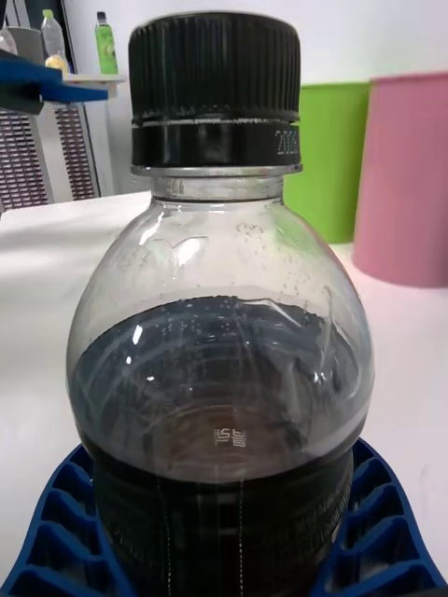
Q: Now find how far the surface at (35, 95) is from the surface at (305, 136). Measure in centimetres. Round it.
A: 37 cm
Q: Could you check if the surface at (62, 282) is closer to the camera than 70 cm? Return a boolean.
A: true
Q: Find the distance between the surface at (347, 116) and the camera. Measure in centimetres. Round it.
A: 48 cm
Q: Check whether the distance from the camera to the surface at (420, 132) exceeds 30 cm. Return a boolean.
A: true
Q: in the picture how much farther away the surface at (35, 95) is than the surface at (38, 350)
Measure in centimetres. Round it.
A: 13 cm
Q: Checking: how far is the surface at (305, 136) from my camera right now? Measure in centimetres. Round it.
A: 51 cm
Q: the depth at the surface at (324, 187)? Measure in centimetres. Round it.
A: 54 cm
